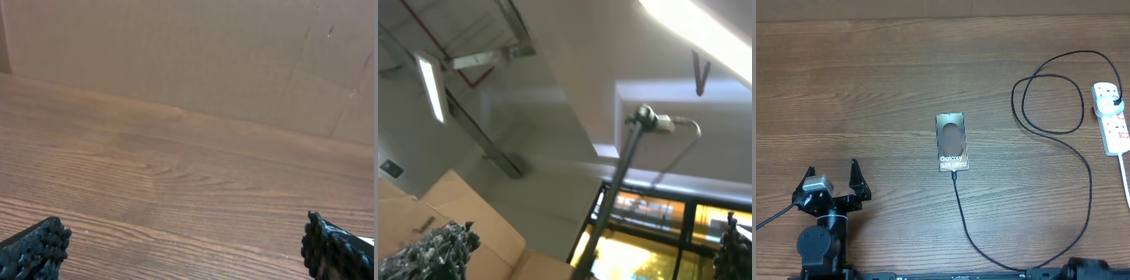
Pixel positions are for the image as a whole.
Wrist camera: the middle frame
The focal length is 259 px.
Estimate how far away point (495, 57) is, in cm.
274.0
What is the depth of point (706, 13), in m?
1.201
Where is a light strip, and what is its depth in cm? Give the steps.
Location: (743, 68)
Edge pixels: (732, 71), (750, 46)
Apparent size = √((750 − 732)² + (71 − 46)²) = 31 px
Actual size ≈ 15.1 cm
Distance = focal length × actual size / apparent size = 259 × 15.1 / 31 = 126.2 cm
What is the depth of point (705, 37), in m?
1.297
